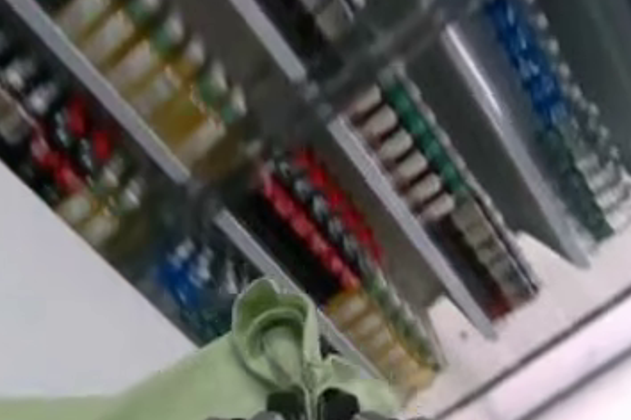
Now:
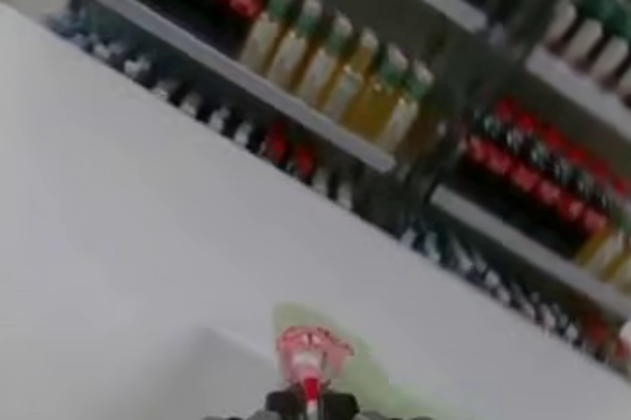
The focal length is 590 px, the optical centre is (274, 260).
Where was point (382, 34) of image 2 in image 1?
[210, 48]
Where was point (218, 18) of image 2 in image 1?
out of view
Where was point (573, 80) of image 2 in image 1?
[362, 153]
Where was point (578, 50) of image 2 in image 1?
[373, 130]
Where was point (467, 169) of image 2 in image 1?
[254, 203]
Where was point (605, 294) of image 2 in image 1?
[340, 343]
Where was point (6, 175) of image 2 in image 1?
out of view
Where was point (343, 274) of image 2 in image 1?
[48, 321]
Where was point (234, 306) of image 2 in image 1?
out of view
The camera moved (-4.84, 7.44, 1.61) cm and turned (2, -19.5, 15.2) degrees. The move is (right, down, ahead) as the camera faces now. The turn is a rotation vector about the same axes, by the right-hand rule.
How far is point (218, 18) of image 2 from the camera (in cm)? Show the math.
Same point in image 1: out of view, so can't triangulate
Depth by eye ≈ 129.0 cm
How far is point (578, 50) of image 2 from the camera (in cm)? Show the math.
Same point in image 1: (373, 130)
Lens distortion: small
Corrected for the turn = (373, 130) rotated by (-2, 19.5, -15.2) degrees = (555, 86)
Disparity in y = 86 − 50 = 36 px
Pixels from centre = 86 − 260 = -174 px
Depth = (focal length × move down − pixels from centre × move ahead) / disparity = (590 × 7.44 − (-174) × 1.61) / 36 = (4389.6 − (-280.14)) / 36 = 4669.74 / 36 = 129.7 cm
